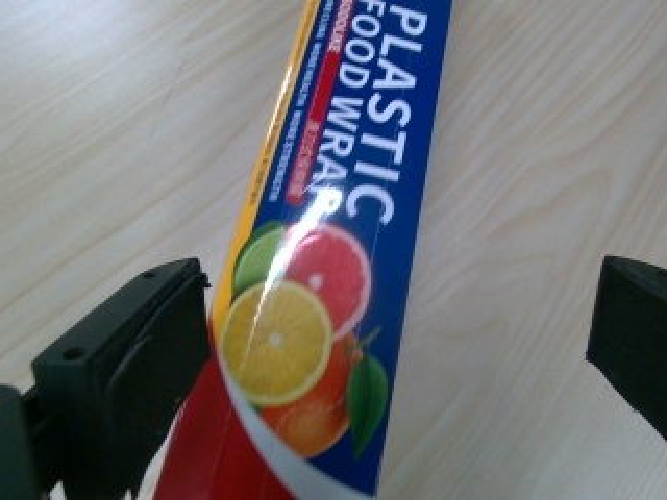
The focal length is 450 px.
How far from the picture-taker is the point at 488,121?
210 mm

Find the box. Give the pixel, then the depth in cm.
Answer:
(330, 271), 12.4 cm

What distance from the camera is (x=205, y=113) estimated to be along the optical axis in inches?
7.81

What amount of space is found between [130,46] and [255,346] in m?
0.16

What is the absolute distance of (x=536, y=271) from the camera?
18.7 centimetres

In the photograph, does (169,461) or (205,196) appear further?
(205,196)

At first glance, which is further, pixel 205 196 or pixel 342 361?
pixel 205 196

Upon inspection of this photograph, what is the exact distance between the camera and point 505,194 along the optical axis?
198mm

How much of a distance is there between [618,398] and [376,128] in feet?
0.47

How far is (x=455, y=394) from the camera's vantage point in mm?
168

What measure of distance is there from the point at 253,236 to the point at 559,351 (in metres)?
0.13

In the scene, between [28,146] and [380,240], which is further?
[28,146]

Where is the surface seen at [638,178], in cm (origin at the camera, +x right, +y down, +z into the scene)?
(14.5, -3.4, 20.7)

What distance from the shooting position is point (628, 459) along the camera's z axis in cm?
16.5

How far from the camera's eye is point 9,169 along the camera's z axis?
183mm

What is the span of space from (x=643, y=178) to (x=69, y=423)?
24.0 cm

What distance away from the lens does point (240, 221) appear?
13.1 cm

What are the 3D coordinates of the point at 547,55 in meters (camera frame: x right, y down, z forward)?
(0.110, -0.100, 0.227)
